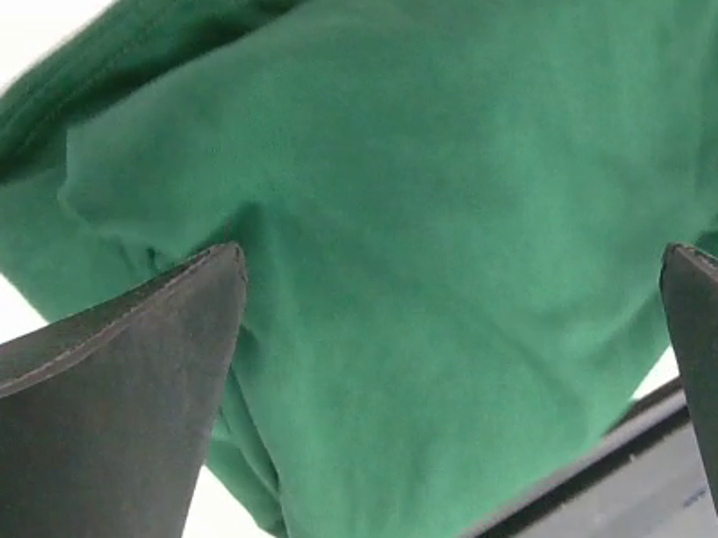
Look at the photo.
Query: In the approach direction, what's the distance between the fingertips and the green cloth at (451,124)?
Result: 5.2 centimetres
